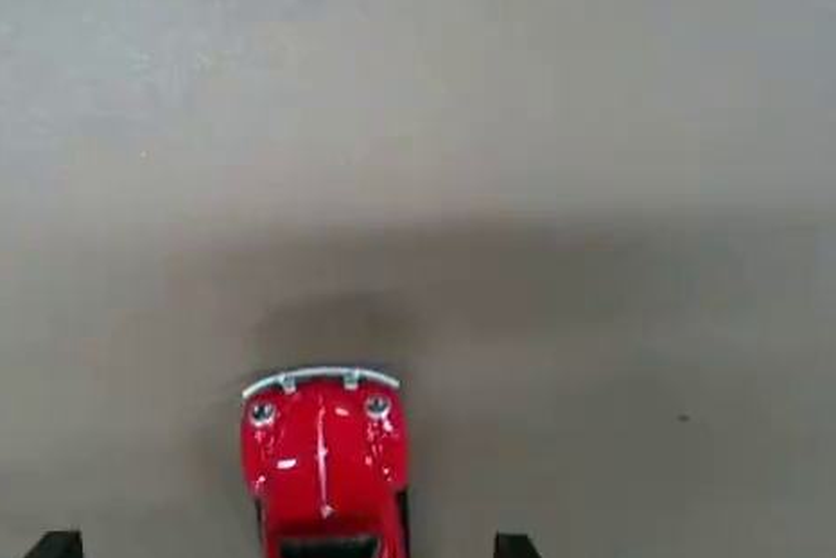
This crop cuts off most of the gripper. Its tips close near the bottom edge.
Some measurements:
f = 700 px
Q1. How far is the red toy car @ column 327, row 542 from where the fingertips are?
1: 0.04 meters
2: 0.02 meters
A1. 2

